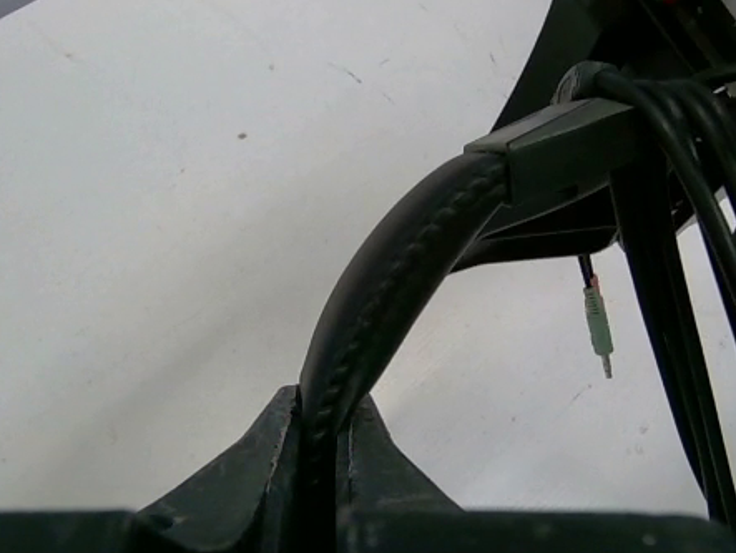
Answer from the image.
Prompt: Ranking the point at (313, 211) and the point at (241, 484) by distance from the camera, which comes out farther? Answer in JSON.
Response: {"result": "point at (313, 211)"}

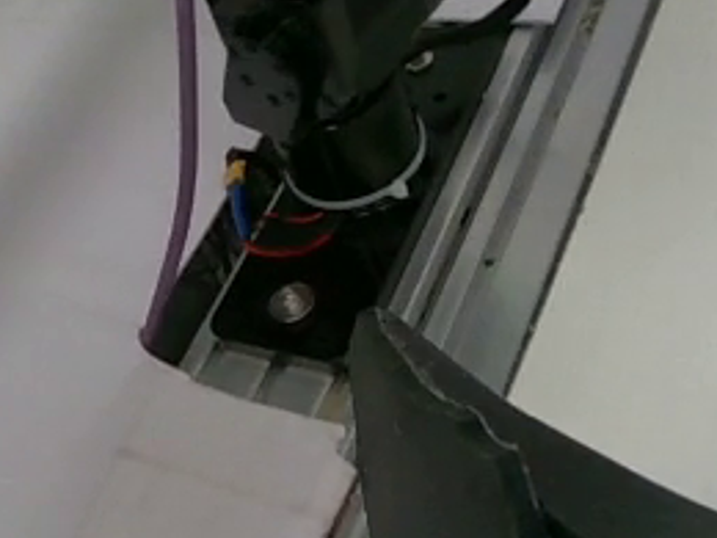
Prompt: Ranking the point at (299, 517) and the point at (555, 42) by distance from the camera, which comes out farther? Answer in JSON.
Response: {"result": "point at (555, 42)"}

